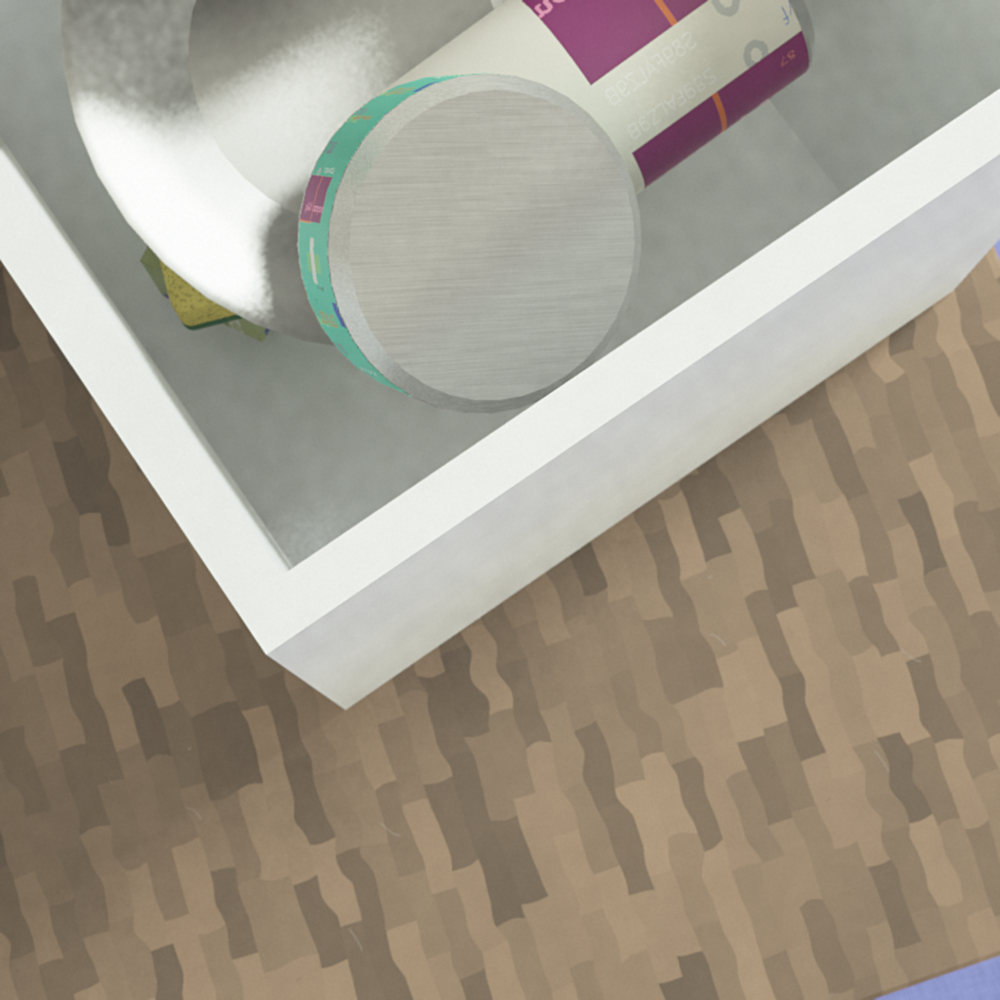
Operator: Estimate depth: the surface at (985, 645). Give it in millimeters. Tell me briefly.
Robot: Roughly 614 millimeters.
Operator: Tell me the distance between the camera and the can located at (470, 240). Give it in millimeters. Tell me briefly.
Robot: Depth: 444 millimeters.
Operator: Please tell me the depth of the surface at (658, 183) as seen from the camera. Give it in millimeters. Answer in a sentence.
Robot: That's 638 millimeters.
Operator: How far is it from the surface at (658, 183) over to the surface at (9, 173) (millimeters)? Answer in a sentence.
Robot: The distance is about 286 millimeters.
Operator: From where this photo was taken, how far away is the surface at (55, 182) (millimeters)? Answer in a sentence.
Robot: That's 637 millimeters.
